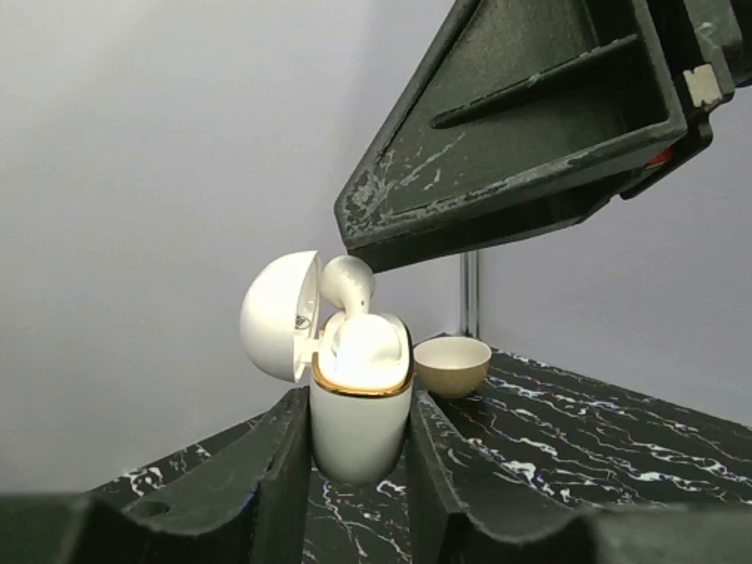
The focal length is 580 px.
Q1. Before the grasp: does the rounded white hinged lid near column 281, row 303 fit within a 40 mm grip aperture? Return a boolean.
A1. true

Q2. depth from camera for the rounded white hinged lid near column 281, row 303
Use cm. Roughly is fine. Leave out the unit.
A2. 12

